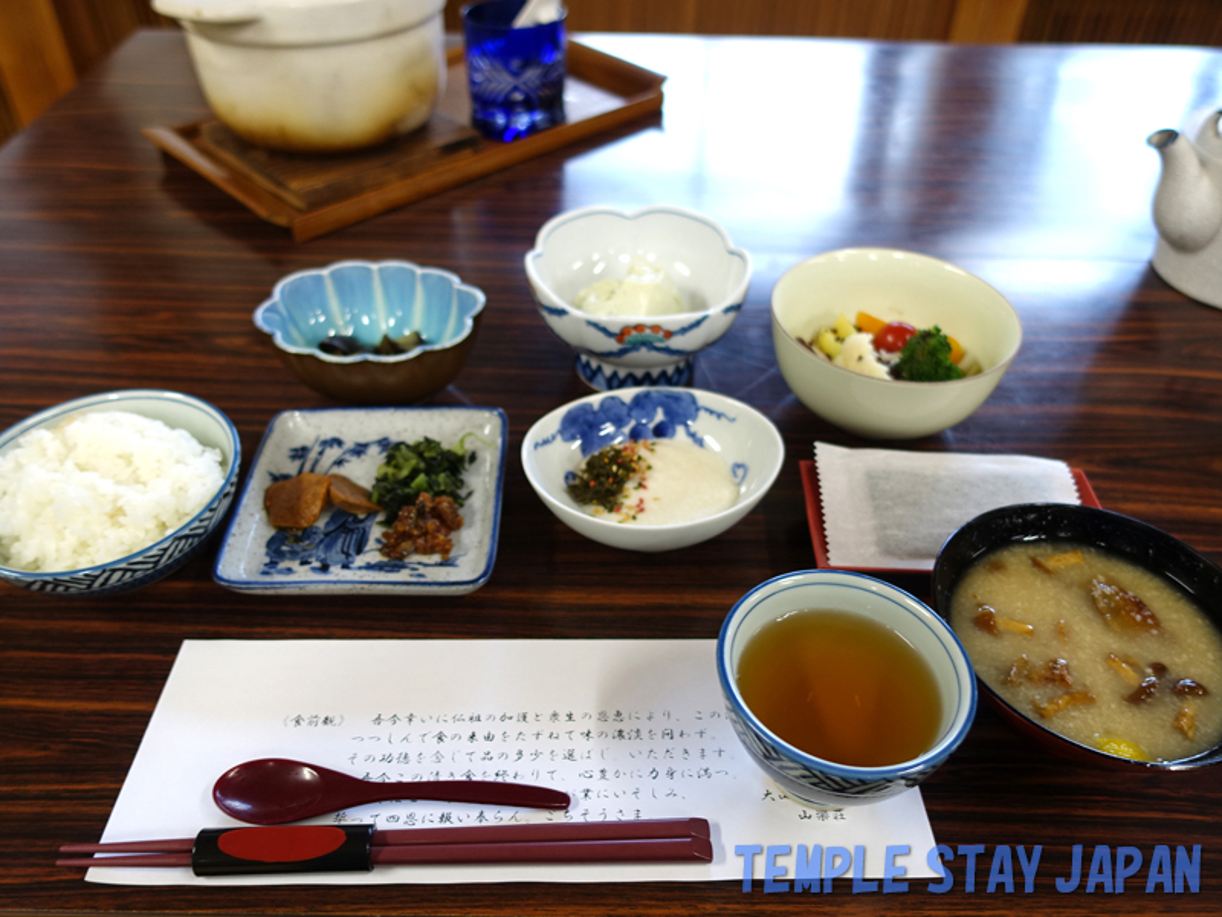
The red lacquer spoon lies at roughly 0.337 m from the camera.
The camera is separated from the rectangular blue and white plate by 0.428 m.
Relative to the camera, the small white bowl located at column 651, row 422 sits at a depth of 0.459 m.
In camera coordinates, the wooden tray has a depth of 0.659 m.
